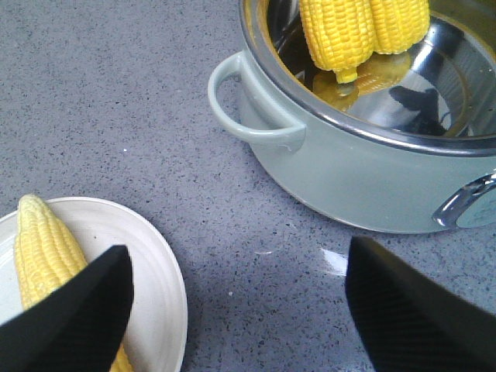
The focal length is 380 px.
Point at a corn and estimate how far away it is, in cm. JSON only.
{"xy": [338, 26], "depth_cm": 27.9}
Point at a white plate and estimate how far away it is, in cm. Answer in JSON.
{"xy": [101, 224], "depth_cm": 31.7}
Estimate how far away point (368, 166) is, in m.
0.216
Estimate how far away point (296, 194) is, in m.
0.289
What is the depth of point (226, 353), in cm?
27.8
